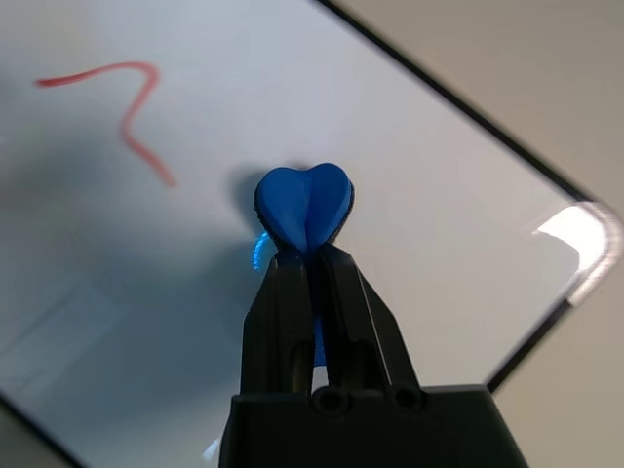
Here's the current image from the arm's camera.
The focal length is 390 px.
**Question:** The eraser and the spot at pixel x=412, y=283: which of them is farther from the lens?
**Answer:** The spot at pixel x=412, y=283.

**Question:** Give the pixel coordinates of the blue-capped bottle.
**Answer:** I don't see any blue-capped bottle in this image.

